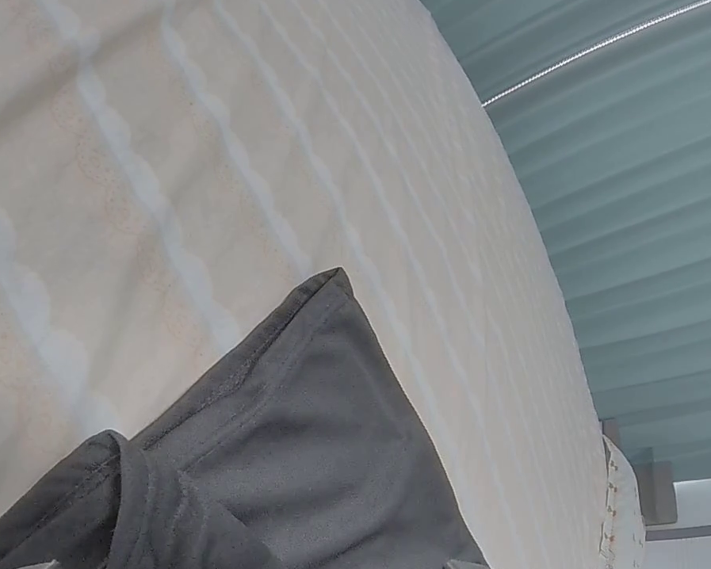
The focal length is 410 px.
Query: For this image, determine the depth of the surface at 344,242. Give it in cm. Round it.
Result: 31 cm.
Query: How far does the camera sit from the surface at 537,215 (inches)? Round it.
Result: 61 in.
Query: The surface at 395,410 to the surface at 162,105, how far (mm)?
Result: 238 mm.
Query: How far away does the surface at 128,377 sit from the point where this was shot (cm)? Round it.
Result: 14 cm.
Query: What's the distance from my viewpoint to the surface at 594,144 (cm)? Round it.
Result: 140 cm.
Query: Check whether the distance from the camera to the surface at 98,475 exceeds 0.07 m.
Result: Yes.
